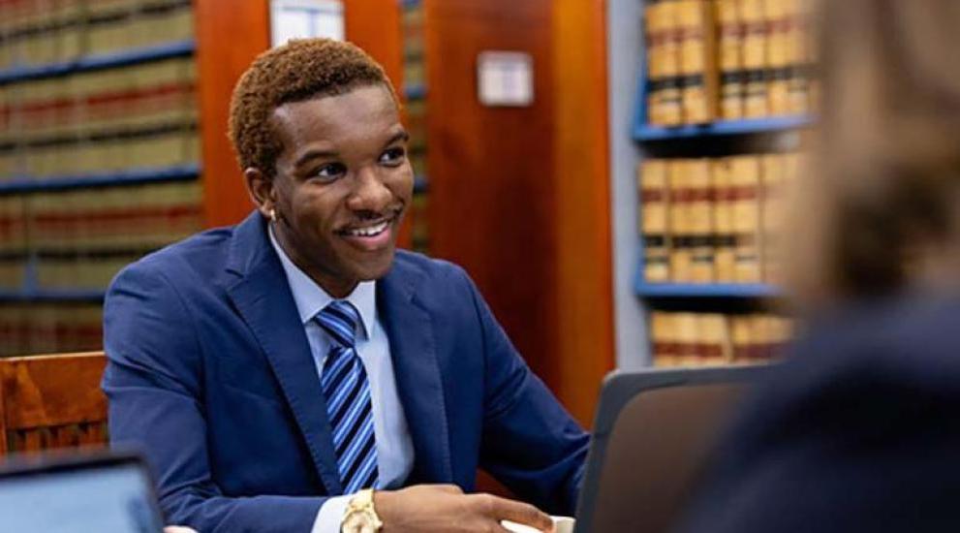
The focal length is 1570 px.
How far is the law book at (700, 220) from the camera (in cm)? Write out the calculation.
Opposite edges: (699, 158), (701, 282)
Actual size ≈ 34.8 cm
Size in pixels = √((701 − 699)² + (282 − 158)²) = 124 px
Distance from the camera = focal length × actual size / size in pixels = 1570 × 34.8 / 124 = 440.6 cm
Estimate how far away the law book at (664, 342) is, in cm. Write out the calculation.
Opposite edges: (660, 311), (665, 365)
Actual size ≈ 15.9 cm
Size in pixels = √((665 − 660)² + (365 − 311)²) = 54 px
Distance from the camera = focal length × actual size / size in pixels = 1570 × 15.9 / 54 = 462.3 cm
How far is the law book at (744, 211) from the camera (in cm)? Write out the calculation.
Opposite edges: (745, 155), (746, 282)
Actual size ≈ 34.6 cm
Size in pixels = √((746 − 745)² + (282 − 155)²) = 127 px
Distance from the camera = focal length × actual size / size in pixels = 1570 × 34.6 / 127 = 427.7 cm
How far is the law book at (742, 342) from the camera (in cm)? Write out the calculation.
Opposite edges: (740, 315), (743, 362)
Actual size ≈ 13.0 cm
Size in pixels = √((743 − 740)² + (362 − 315)²) = 47 px
Distance from the camera = focal length × actual size / size in pixels = 1570 × 13.0 / 47 = 434.3 cm
